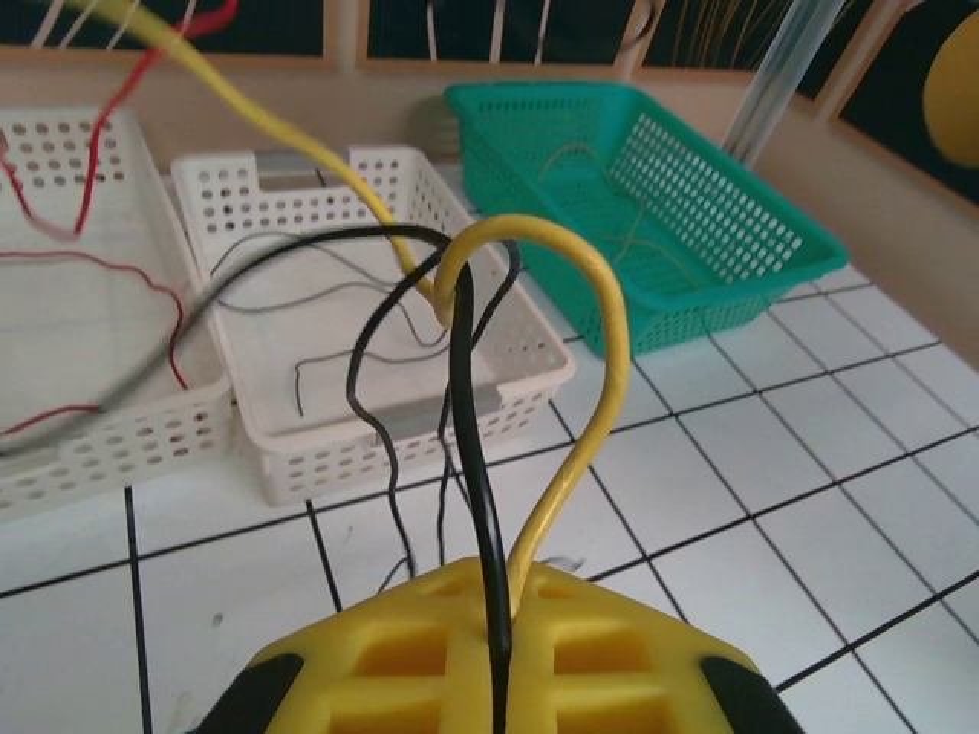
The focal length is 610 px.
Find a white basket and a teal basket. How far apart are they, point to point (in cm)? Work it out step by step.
White basket: pixel (80, 324), depth: about 43.6 cm
Teal basket: pixel (701, 243), depth: about 65.4 cm
Offset in the image plane: about 53.8 cm
Depth offset = 65.4 - 43.6 = 21.8 cm
Distance = sqrt(offset in the image plane^2 + depth offset^2) = sqrt(53.8^2 + 21.8^2) = 58.0 cm
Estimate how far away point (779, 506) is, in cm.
46.1
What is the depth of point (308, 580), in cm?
35.2
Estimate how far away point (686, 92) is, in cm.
80.5
